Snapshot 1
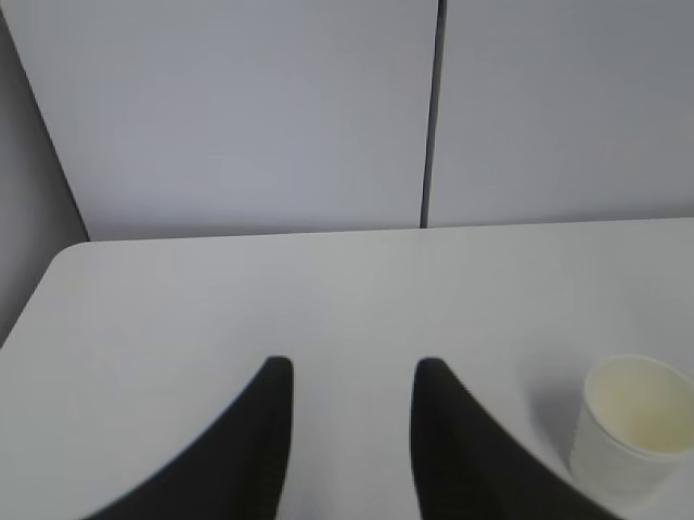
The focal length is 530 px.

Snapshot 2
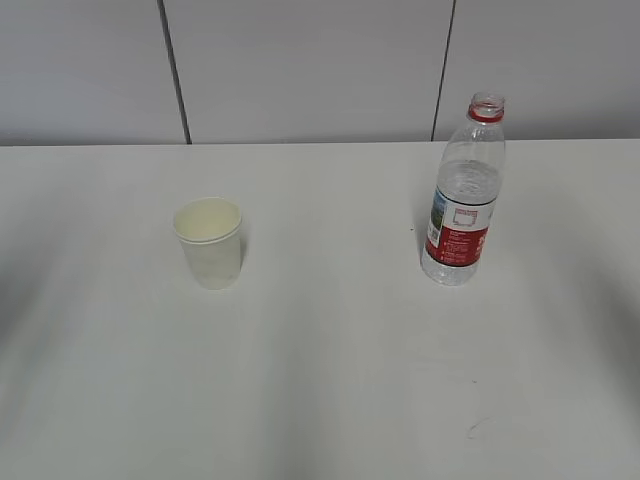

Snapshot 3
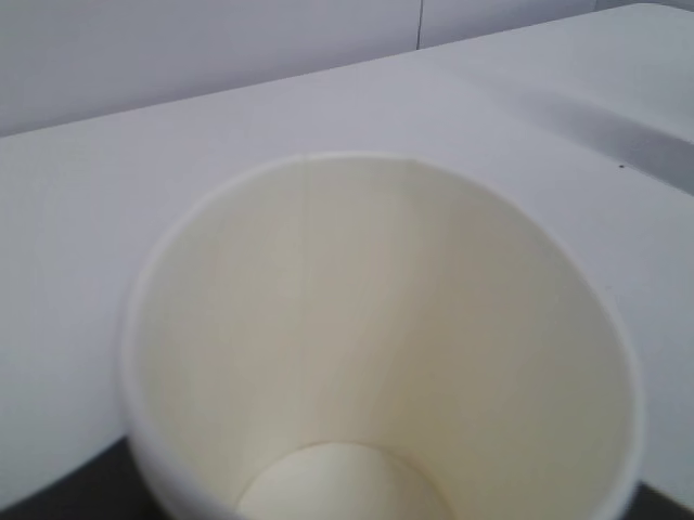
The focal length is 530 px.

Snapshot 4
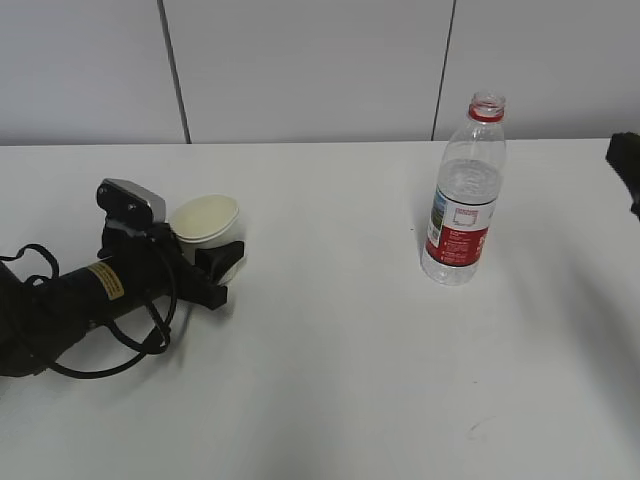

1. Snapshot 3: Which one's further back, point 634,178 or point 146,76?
Point 146,76 is more distant.
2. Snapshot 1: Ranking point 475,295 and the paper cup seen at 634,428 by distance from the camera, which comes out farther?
It's point 475,295.
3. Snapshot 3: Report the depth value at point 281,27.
Its depth is about 371 millimetres.
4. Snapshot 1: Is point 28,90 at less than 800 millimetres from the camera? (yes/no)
Yes.
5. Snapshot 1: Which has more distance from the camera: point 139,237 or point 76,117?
Point 139,237, it's more distant.
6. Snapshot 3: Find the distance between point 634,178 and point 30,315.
Approximately 277 millimetres.
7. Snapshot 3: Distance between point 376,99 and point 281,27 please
Somewhere around 87 millimetres.
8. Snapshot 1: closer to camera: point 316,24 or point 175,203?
Point 316,24 is in front.
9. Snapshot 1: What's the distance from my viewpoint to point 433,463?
Somewhere near 97 millimetres.
